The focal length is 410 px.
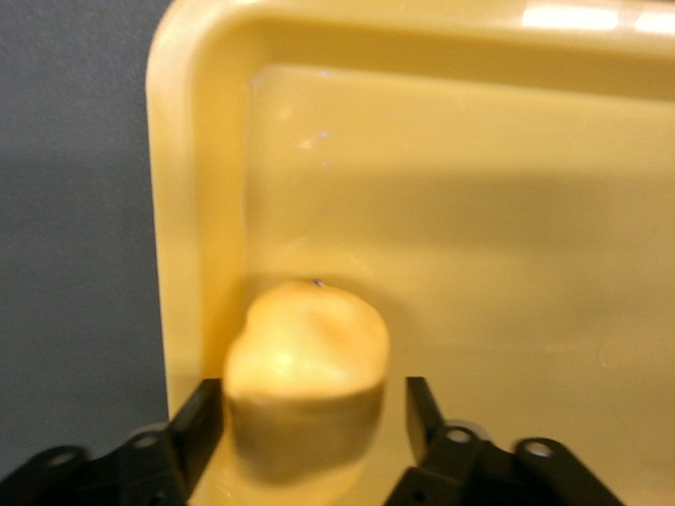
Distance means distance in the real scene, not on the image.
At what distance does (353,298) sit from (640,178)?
12.5 cm

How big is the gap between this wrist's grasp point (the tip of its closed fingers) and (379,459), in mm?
65

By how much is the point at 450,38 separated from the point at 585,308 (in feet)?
0.424

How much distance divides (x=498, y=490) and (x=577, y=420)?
0.130 meters

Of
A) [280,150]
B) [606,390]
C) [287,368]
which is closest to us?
[287,368]

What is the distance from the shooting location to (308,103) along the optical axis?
0.148 metres

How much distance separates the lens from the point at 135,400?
7.62 inches

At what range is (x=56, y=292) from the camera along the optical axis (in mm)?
174

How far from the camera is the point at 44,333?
0.180 meters

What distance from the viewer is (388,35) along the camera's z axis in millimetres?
129

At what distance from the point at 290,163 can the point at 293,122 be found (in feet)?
0.049

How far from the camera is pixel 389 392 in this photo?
0.192 m

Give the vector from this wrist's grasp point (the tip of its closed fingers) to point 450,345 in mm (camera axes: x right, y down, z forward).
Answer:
(60, -22, 21)

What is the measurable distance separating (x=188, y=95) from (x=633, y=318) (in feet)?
0.668

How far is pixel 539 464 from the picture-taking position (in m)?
0.098

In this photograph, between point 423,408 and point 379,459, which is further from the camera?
point 379,459

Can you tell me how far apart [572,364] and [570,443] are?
48 millimetres

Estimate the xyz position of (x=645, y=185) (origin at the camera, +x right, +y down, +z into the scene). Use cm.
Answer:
(12.3, -2.9, 16.3)

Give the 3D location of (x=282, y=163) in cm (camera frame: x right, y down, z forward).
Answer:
(-2.2, -3.5, 15.4)

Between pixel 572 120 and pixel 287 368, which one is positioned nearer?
pixel 287 368

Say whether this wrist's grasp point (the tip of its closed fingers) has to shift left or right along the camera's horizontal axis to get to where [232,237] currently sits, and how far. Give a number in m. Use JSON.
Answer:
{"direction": "left", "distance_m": 0.032}

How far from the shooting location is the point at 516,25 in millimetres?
126

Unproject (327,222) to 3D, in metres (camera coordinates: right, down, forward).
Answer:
(-0.005, -0.014, 0.163)

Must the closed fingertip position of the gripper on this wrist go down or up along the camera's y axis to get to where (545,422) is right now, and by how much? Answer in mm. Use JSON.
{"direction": "down", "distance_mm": 20}

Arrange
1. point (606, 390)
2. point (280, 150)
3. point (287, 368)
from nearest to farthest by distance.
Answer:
point (287, 368) < point (280, 150) < point (606, 390)

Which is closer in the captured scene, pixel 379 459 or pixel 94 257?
pixel 94 257

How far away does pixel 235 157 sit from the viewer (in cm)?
15.0
